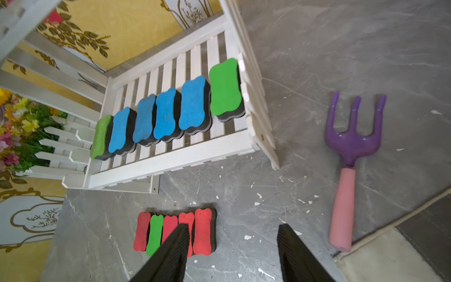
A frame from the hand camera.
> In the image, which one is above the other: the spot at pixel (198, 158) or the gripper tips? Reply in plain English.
The spot at pixel (198, 158) appears above the gripper tips in the image.
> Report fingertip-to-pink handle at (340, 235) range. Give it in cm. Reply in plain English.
19.3 centimetres.
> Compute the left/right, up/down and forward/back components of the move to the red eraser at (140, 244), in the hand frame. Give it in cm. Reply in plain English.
19.1 centimetres left, 23.9 centimetres down and 14.4 centimetres forward from the fingertips.
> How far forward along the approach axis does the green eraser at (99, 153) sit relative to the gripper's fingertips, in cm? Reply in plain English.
Something like 15.4 centimetres.
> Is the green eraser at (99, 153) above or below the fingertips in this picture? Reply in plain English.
The green eraser at (99, 153) appears above the fingertips in the picture.
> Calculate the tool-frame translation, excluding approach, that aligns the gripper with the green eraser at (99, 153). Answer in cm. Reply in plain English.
To line the gripper up with the green eraser at (99, 153) in its own frame, it should move 21.1 centimetres left and 4.0 centimetres down.
